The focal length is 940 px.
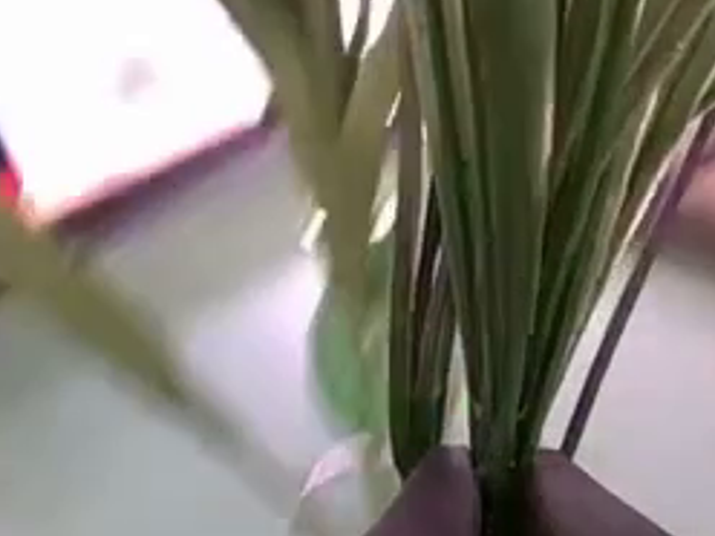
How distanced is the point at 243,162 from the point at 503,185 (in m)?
0.677

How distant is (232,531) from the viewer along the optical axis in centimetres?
44.9

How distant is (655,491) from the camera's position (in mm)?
413

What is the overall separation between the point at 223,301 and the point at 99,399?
0.341ft

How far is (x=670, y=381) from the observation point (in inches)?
18.48

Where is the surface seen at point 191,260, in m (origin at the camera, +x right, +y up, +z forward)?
(-0.114, 0.004, 0.661)

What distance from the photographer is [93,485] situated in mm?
495

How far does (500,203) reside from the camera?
0.102 m

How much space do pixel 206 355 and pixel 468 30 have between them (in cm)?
48.7

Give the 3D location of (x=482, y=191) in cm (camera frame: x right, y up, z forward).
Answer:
(1.4, 0.8, 10.2)

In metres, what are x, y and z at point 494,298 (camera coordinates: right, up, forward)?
(0.015, -0.003, 0.104)

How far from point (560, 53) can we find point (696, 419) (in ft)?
1.260

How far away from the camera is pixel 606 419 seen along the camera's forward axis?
1.496ft

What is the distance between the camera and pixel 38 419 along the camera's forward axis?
1.801 ft

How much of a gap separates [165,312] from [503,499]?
0.533 m

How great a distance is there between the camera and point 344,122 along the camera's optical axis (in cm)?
24.7

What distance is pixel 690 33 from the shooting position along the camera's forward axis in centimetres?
10.5
